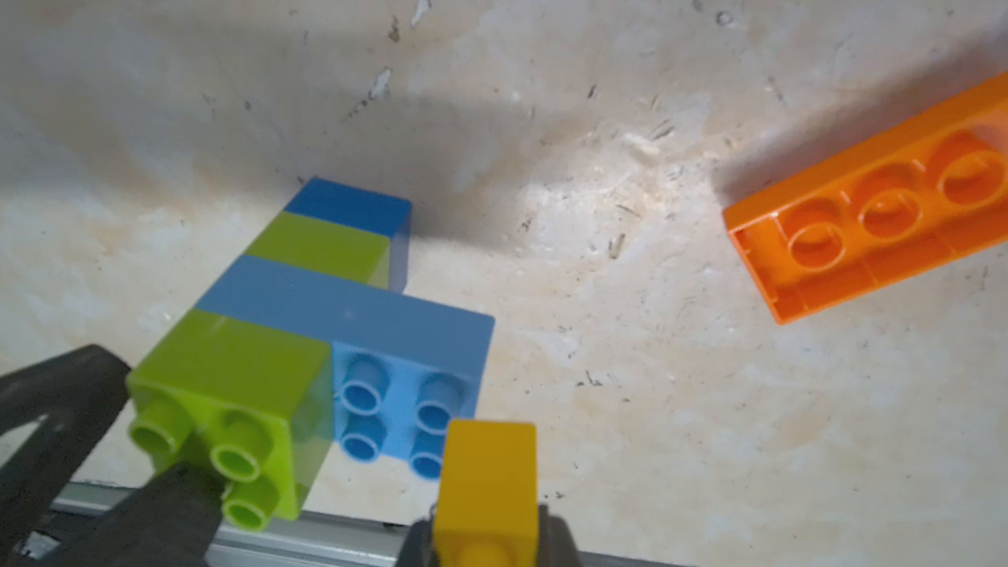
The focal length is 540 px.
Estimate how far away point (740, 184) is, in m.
0.14
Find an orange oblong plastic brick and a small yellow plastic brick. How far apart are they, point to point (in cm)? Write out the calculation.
Orange oblong plastic brick: at (899, 202), depth ~ 12.8 cm
Small yellow plastic brick: at (486, 487), depth ~ 7.9 cm
Offset across the image ~ 10.5 cm
Depth offset = 12.8 - 7.9 = 4.9 cm
Total distance = sqrt(offset across the image**2 + depth offset**2) = sqrt(10.5**2 + 4.9**2) = 11.6 cm
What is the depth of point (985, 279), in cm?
14.1
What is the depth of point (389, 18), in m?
0.14
